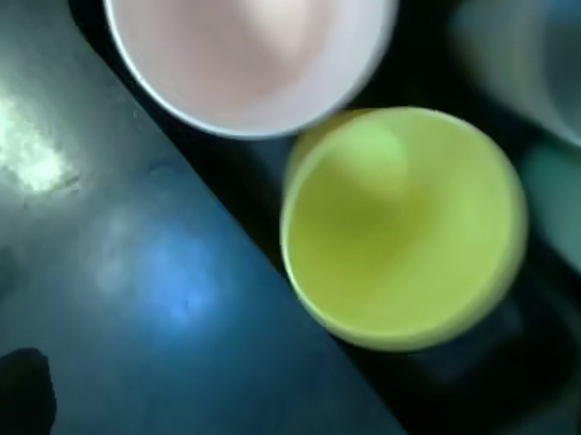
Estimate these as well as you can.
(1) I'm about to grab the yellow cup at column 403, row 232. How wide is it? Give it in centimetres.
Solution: 7.4 cm.
